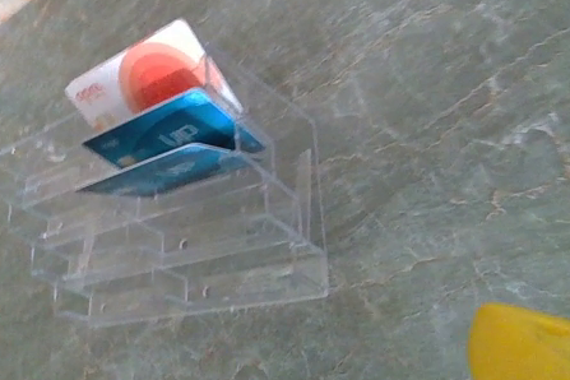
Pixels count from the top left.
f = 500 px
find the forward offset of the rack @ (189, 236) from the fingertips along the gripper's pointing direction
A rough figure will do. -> 19 cm
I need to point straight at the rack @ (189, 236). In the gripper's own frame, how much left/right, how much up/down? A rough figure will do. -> left 3 cm, down 12 cm
